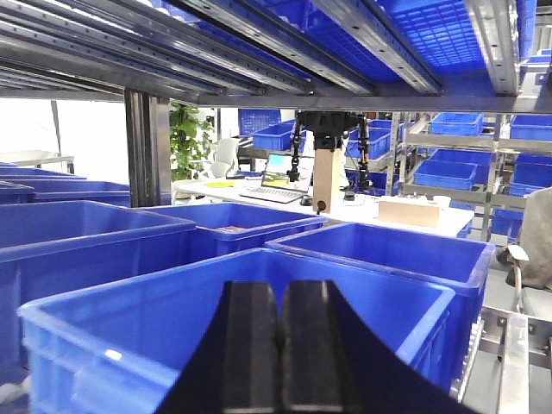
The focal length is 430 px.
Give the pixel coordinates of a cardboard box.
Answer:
[409, 210]

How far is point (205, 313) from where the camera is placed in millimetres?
571

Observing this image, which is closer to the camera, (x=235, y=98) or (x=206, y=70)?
(x=206, y=70)

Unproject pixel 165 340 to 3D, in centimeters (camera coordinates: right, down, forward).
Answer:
(-12.6, 17.1, 50.2)

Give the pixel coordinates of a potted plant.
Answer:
(194, 129)

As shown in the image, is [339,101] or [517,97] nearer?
[517,97]

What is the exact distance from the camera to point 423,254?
1.00 m

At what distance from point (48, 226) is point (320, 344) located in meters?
0.90

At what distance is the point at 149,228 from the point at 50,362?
1.290 ft

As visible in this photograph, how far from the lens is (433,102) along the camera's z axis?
91.9 cm

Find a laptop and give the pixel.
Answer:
(280, 177)

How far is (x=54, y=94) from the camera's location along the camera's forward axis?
1.49m

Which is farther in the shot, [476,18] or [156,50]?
[156,50]

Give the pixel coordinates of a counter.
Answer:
(236, 197)

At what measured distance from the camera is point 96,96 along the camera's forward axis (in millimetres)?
1375

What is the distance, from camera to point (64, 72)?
0.89 meters

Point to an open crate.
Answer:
(185, 314)

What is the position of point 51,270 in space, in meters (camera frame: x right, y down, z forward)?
(-0.289, 0.099, 0.562)

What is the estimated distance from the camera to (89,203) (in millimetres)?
930

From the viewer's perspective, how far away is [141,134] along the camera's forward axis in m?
1.12

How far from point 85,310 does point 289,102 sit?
2.607 feet

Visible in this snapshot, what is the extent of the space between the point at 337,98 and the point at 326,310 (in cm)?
96.9
